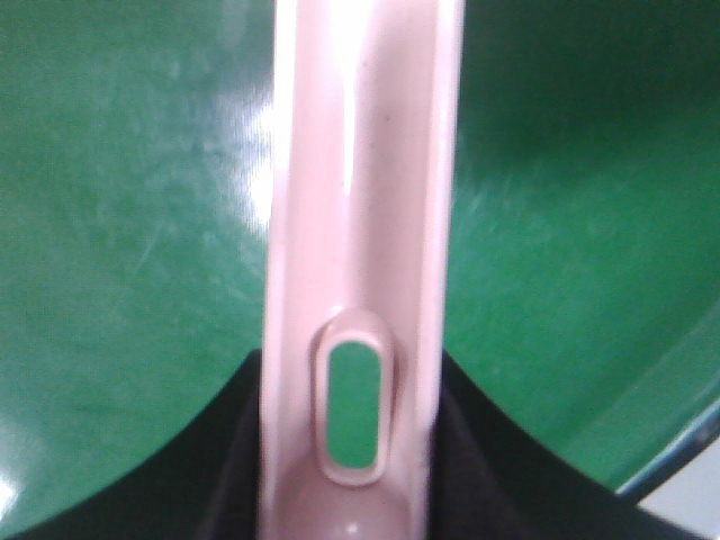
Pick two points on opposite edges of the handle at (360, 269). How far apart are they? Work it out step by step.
True span ~ 3.1 cm
Edges: (267, 266), (446, 273)
Apparent span = sqrt((446 - 267)**2 + (273 - 266)**2) = 179 px
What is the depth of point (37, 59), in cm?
20.1
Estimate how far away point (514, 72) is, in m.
0.174
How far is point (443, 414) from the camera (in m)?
0.087
